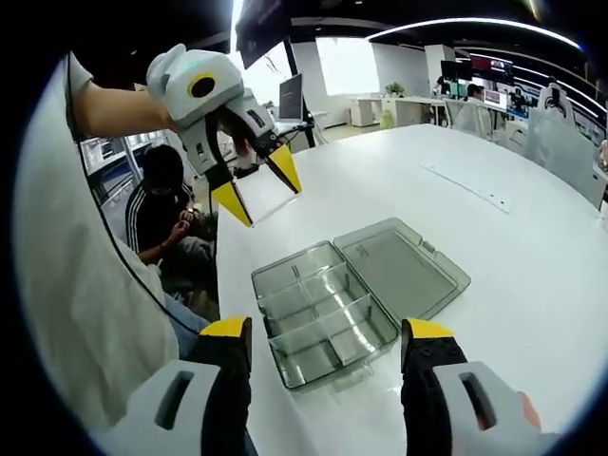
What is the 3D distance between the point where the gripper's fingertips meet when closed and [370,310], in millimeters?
100

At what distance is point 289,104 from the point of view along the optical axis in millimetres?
855

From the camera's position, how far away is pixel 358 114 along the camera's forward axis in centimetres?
400.9

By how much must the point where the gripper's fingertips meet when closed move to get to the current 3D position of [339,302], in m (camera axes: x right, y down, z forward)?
(0.015, 0.037, 0.121)

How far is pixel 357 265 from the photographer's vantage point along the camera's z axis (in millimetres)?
259

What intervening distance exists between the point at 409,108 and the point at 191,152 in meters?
4.351

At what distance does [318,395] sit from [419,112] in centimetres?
462.9

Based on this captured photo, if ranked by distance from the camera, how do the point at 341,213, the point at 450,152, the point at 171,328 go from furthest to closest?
1. the point at 450,152
2. the point at 341,213
3. the point at 171,328

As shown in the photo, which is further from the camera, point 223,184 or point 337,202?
point 337,202

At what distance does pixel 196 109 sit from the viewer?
136mm

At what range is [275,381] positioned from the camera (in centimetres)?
17.7

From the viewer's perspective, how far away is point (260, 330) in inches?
9.22

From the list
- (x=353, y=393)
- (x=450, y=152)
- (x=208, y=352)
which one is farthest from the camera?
(x=450, y=152)

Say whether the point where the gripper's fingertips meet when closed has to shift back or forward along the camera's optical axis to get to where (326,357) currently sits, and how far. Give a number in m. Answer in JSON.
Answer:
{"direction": "forward", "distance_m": 0.065}

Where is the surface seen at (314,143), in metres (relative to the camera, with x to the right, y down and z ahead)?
(-0.024, -0.474, 1.019)

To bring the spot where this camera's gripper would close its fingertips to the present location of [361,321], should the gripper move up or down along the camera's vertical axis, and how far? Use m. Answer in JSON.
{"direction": "down", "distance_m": 0.052}

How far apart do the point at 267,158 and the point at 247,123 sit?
0.148 feet

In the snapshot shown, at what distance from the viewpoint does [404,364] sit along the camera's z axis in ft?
0.260

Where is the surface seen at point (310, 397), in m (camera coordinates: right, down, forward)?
(-0.010, 0.175, 0.157)

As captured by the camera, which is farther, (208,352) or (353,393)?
(353,393)

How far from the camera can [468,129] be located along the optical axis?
1429 millimetres

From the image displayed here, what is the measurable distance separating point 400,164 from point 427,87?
6149 mm

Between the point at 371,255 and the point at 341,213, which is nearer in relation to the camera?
the point at 371,255

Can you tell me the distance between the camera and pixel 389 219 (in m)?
0.311

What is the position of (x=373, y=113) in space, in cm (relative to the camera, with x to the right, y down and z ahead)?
(129.2, -279.1, 405.0)

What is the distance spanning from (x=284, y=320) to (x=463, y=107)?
2317mm

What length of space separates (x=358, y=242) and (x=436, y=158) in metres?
0.490
